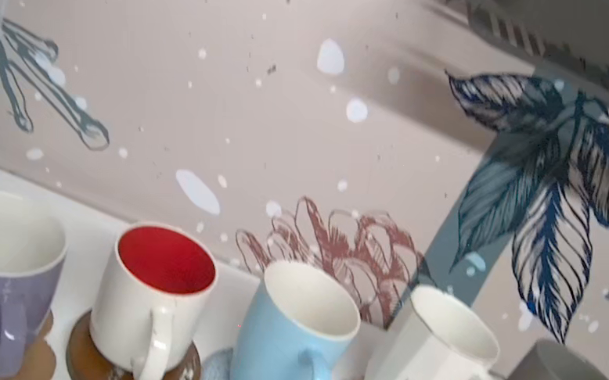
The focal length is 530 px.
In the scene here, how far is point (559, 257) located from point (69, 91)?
1.955ft

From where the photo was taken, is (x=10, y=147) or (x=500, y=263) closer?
(x=10, y=147)

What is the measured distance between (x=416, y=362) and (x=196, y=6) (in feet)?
1.238

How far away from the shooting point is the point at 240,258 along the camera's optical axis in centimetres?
64.1

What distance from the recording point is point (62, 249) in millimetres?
349

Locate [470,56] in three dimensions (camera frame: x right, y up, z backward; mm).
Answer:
(167, 129, -574)

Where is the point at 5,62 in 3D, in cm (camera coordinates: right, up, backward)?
(-31.9, 12.7, -53.4)

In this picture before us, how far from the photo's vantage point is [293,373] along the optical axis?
389 mm

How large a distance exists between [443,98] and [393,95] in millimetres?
54

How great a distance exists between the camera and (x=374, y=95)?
22.94 inches

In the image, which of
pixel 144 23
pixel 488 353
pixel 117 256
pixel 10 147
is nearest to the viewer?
pixel 117 256

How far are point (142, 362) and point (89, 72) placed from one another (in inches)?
12.69

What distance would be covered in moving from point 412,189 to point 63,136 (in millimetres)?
402

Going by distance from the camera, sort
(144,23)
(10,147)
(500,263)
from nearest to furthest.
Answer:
1. (144,23)
2. (10,147)
3. (500,263)

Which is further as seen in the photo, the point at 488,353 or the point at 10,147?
the point at 10,147

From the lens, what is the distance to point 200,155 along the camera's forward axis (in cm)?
59.1

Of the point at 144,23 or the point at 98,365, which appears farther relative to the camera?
the point at 144,23

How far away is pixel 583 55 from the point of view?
41.4 centimetres

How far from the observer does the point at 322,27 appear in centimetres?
55.0

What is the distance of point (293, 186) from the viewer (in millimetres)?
613

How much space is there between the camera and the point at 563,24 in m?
0.398

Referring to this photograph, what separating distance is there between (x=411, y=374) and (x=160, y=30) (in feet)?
1.281

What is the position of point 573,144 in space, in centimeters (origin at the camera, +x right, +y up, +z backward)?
(28.9, 4.6, -61.8)
